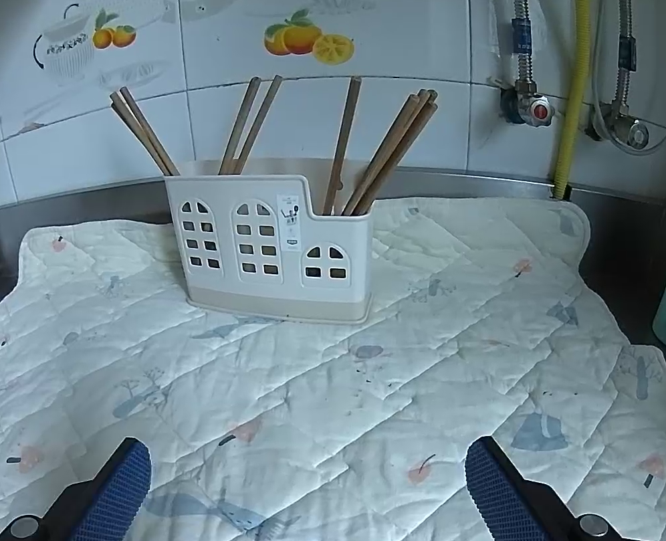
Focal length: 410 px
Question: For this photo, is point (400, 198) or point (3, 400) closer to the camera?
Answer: Point (3, 400).

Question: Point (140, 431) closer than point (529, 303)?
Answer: Yep.

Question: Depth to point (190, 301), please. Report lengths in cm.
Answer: About 42.5 cm.

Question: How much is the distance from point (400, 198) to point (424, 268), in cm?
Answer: About 8.5 cm.

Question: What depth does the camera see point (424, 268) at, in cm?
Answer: About 47.5 cm.

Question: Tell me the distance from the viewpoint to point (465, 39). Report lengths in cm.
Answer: About 39.9 cm.

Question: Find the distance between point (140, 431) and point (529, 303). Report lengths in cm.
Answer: About 39.5 cm.

